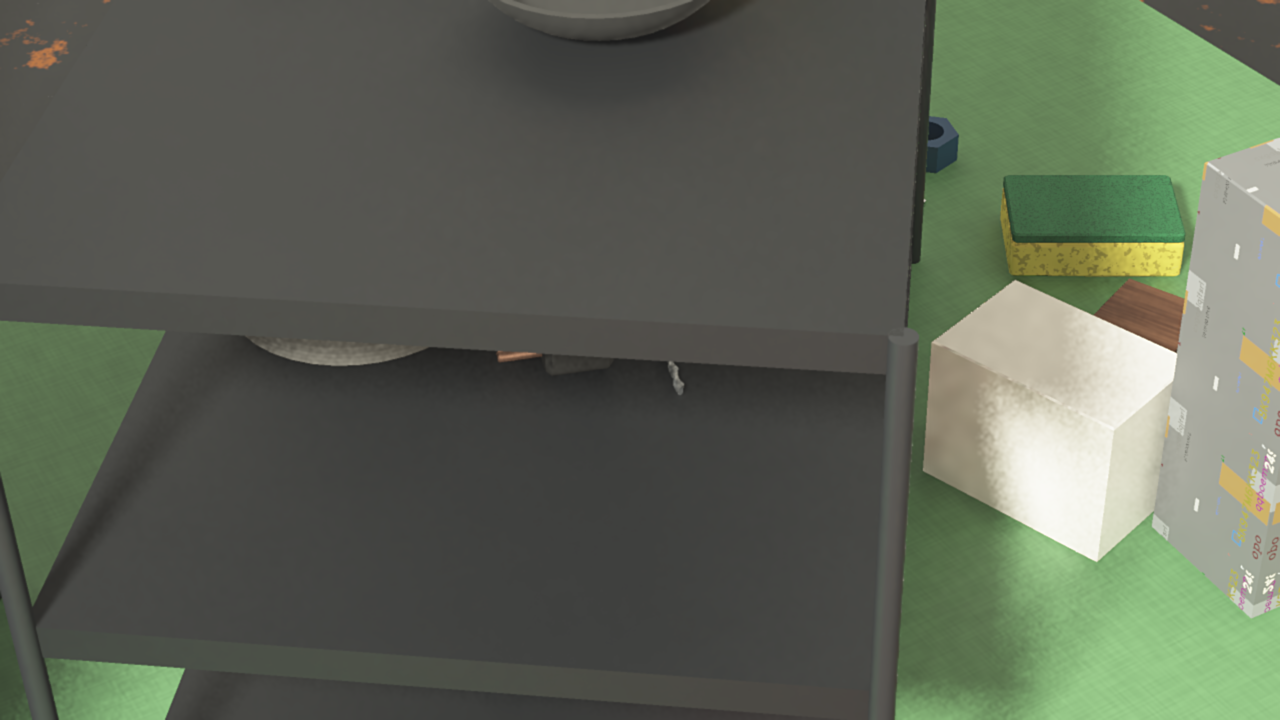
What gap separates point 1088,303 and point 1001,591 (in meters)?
0.226

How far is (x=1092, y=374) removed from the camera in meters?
1.041

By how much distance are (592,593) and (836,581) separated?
0.084 m

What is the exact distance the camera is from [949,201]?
129.1 centimetres

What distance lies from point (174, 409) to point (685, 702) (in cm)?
24.2

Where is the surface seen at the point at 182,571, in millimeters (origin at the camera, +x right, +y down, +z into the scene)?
(-160, 74, 827)

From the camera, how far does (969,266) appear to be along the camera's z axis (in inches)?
48.89

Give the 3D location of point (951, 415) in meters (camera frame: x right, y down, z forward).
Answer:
(0.141, 0.025, 1.077)

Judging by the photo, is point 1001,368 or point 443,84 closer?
point 443,84

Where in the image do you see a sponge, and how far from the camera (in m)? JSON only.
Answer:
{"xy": [1091, 225], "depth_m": 1.221}

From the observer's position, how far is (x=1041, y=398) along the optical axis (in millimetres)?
1031

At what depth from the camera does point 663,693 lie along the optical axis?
78.7 centimetres

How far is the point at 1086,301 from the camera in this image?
121.5cm

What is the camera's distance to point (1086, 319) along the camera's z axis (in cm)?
107.3

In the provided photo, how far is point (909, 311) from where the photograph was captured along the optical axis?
1211mm

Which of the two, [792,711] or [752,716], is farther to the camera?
[752,716]

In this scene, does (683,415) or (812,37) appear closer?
(812,37)

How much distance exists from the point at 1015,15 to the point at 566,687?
30.73 inches
